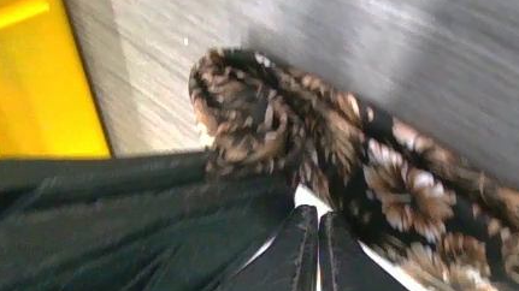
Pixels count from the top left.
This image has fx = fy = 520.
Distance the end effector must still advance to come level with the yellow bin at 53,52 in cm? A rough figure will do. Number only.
9
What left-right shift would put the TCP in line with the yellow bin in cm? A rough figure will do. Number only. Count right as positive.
-11
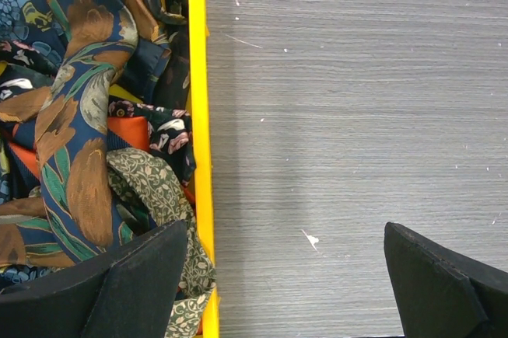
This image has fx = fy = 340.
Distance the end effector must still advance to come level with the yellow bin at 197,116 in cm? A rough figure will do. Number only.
13
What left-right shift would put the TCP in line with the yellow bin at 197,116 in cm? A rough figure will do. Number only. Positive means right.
-7
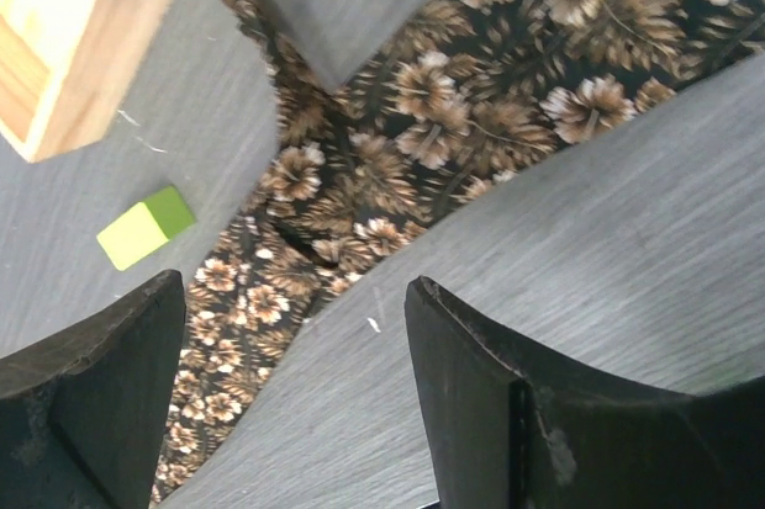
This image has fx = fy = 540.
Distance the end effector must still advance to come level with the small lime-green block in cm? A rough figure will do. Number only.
9
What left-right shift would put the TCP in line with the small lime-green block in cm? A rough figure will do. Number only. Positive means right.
-8
